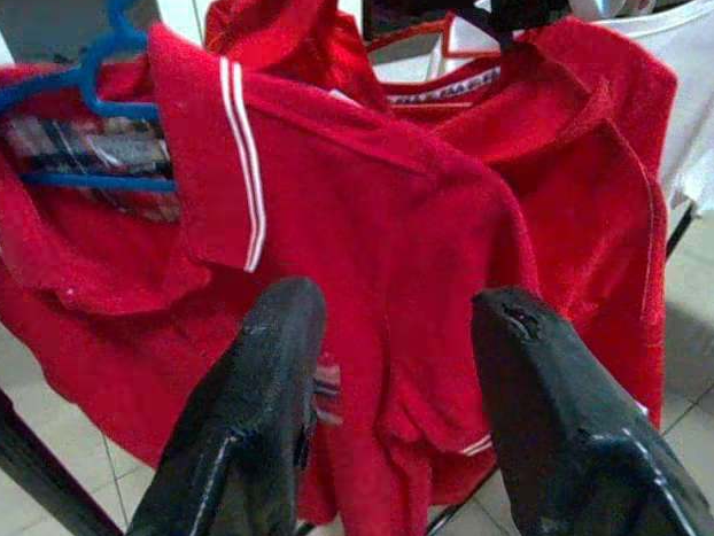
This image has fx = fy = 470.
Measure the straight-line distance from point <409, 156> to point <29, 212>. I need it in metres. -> Estimated: 0.191 metres.
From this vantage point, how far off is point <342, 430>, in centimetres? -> Approximately 33.6 centimetres.
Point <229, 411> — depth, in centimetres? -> I'd say 6.3 centimetres.
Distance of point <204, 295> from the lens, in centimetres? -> Estimated at 26.8 centimetres.
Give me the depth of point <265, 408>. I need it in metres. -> Around 0.063 metres.
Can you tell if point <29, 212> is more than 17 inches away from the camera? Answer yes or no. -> no
